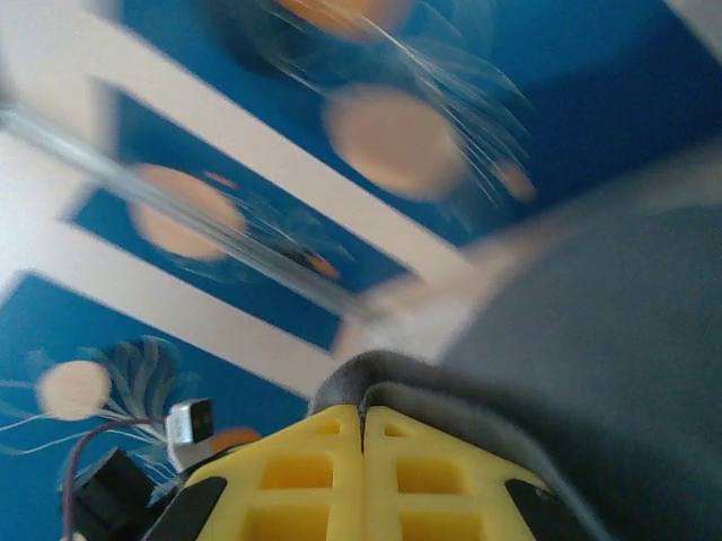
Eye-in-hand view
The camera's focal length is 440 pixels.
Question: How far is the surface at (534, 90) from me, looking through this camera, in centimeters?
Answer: 43.9

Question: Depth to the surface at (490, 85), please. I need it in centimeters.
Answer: 45.1

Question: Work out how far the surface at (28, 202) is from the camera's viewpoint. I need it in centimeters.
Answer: 81.0

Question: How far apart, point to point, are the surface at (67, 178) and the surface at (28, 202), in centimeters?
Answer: 7.9

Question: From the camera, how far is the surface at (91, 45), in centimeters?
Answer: 60.9

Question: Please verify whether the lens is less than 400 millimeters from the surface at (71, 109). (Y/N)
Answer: N.

